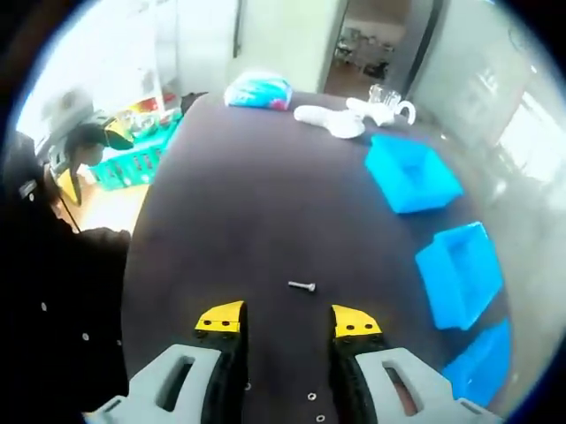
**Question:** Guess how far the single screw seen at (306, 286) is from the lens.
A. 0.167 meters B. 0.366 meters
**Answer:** A.

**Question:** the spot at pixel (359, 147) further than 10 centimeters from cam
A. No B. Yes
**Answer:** B.

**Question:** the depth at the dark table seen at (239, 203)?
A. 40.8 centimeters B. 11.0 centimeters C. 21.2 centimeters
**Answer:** C.

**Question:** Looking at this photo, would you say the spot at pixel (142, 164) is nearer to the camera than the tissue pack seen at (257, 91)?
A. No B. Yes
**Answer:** A.

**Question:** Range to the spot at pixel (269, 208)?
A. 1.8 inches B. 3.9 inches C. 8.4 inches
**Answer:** C.

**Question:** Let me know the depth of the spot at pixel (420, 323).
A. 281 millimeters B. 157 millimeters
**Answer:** B.

